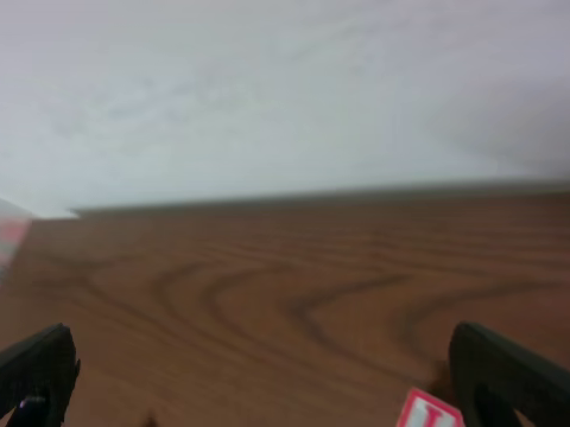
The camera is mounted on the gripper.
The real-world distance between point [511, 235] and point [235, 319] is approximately 9.4 inches.
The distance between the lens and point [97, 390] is 16.8 inches.
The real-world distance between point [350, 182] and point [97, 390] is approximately 14.4 inches.
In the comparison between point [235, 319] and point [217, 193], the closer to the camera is point [235, 319].
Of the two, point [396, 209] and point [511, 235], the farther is point [396, 209].
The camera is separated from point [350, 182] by 14.6 inches.
